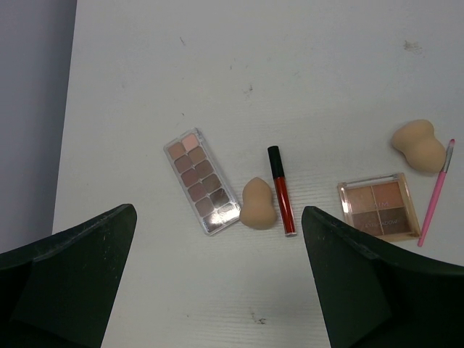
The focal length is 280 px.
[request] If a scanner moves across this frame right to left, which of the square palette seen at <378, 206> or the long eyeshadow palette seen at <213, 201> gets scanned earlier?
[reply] the square palette
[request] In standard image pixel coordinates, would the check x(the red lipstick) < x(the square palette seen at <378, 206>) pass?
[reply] yes
